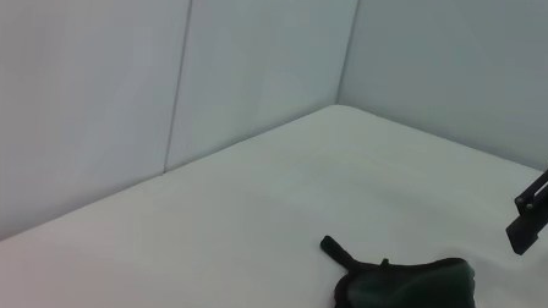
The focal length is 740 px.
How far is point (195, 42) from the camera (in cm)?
67.2
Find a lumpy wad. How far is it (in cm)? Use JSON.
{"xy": [409, 306], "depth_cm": 54.0}
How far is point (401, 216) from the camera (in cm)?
72.3
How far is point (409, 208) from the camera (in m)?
0.75
